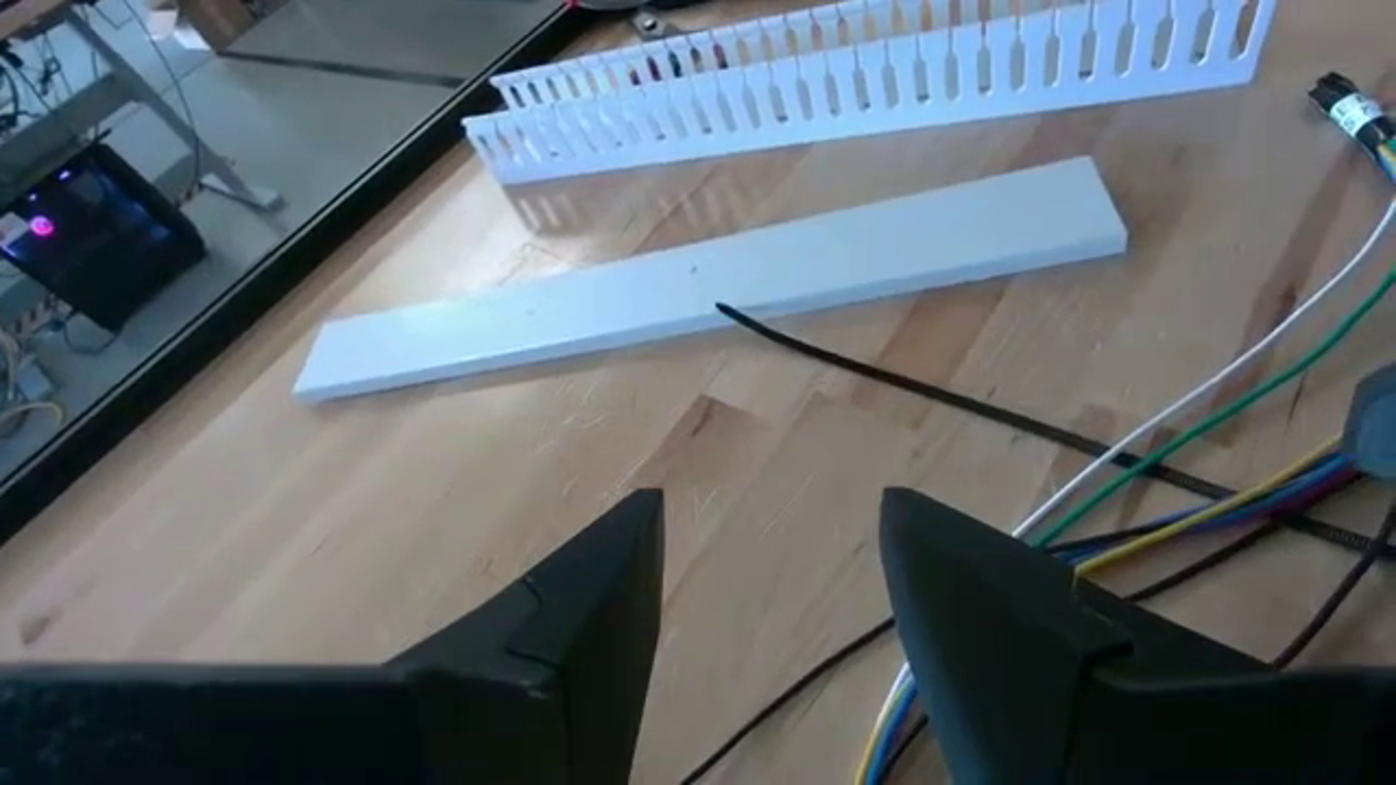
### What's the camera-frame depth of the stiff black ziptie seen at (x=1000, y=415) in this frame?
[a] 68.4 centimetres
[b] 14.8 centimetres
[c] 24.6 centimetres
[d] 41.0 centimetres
c

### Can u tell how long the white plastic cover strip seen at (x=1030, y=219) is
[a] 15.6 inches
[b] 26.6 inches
a

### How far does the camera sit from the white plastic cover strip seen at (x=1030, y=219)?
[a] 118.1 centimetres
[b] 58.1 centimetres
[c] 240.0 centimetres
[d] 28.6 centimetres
d

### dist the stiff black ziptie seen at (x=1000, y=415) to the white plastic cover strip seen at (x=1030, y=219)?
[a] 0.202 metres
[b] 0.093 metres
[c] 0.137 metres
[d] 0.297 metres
b

